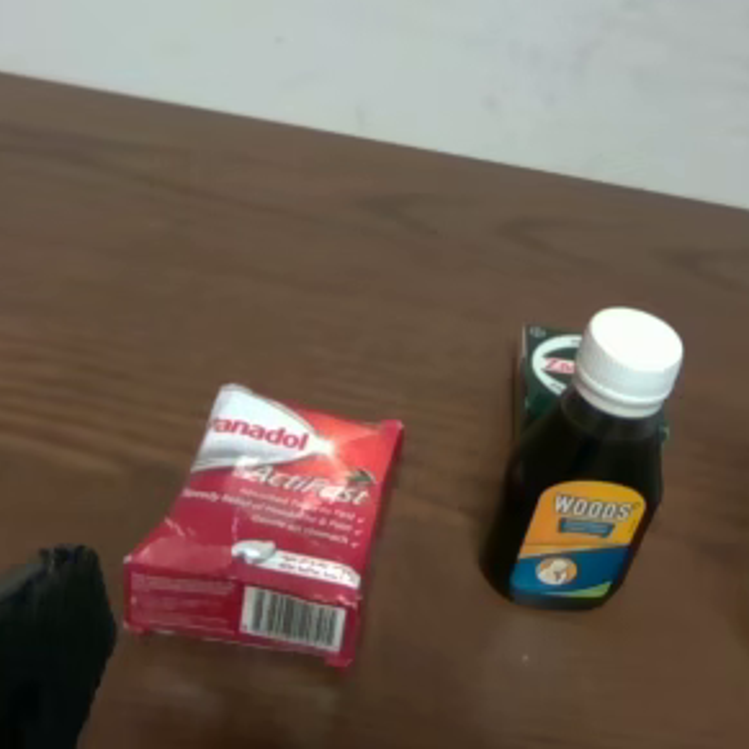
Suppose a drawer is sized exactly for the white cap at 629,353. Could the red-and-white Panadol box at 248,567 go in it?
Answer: No.
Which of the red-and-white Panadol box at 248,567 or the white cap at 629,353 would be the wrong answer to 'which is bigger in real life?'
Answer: The white cap.
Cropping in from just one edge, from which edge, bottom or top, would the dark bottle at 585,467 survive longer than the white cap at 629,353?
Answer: Top.
